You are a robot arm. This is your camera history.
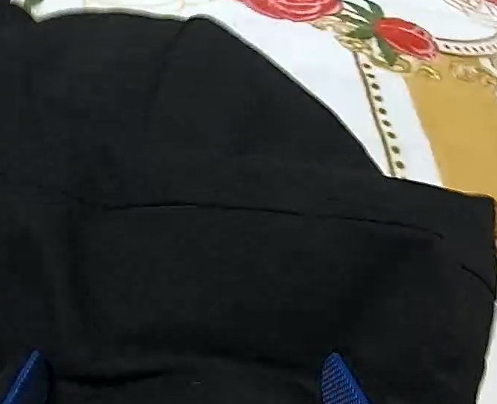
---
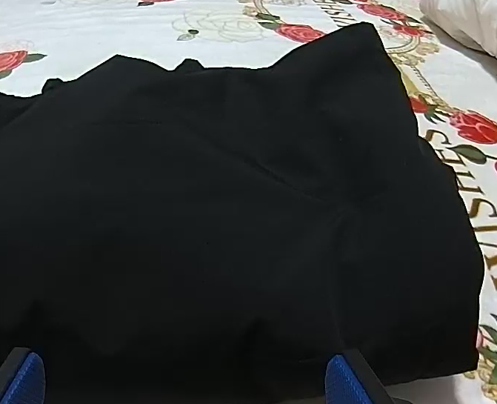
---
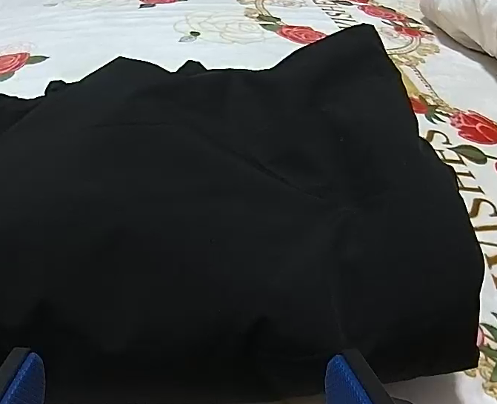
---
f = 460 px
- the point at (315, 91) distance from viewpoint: 36.2 cm
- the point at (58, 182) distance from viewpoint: 27.5 cm
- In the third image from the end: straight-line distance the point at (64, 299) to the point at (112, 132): 6.3 cm
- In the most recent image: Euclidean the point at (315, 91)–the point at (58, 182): 21.1 cm
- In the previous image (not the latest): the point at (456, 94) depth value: 67.7 cm
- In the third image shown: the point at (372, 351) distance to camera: 24.2 cm
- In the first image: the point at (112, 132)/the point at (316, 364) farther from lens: the point at (112, 132)
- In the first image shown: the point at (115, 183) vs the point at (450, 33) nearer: the point at (115, 183)
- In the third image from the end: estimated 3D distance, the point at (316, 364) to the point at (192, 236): 5.2 cm
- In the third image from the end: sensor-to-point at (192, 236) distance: 13.1 cm
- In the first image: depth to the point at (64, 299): 12.2 cm
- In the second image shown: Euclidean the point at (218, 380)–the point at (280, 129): 19.1 cm
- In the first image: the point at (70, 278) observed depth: 12.4 cm
